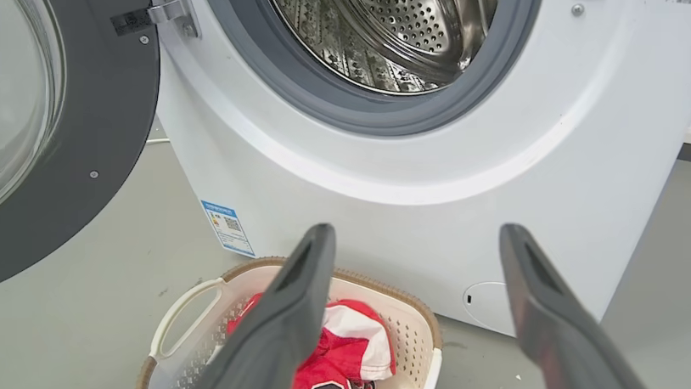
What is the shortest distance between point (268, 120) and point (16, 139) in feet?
0.786

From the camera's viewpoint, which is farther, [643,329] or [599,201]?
[643,329]

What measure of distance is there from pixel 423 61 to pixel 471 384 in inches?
21.54

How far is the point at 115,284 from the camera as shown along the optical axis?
0.799m

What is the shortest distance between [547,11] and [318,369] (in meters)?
0.443

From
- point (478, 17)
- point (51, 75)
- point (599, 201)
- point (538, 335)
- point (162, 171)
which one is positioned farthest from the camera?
point (162, 171)

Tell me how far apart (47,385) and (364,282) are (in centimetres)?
50.5

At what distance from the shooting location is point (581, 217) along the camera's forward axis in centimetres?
38.1

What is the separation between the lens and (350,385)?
489mm

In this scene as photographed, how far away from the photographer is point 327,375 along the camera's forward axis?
1.631 ft

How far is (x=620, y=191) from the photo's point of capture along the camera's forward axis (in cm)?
34.6

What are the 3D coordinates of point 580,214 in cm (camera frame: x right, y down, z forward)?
(22.9, 1.9, 38.1)

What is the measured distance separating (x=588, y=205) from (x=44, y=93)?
0.518m

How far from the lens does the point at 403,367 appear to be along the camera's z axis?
0.543 meters

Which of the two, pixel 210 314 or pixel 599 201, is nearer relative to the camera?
pixel 599 201

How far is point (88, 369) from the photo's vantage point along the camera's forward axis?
66.2cm

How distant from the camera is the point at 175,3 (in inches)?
18.77

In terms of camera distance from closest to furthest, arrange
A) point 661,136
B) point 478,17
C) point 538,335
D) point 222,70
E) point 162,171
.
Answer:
point 538,335, point 661,136, point 222,70, point 478,17, point 162,171

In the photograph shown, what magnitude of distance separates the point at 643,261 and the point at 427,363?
463 mm

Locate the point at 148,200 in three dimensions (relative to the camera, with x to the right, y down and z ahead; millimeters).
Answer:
(-431, 13, 994)

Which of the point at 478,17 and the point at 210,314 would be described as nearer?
the point at 210,314

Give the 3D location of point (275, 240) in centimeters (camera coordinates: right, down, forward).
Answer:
(-10.7, 7.1, 66.8)

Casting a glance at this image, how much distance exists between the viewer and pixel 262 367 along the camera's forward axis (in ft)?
0.244
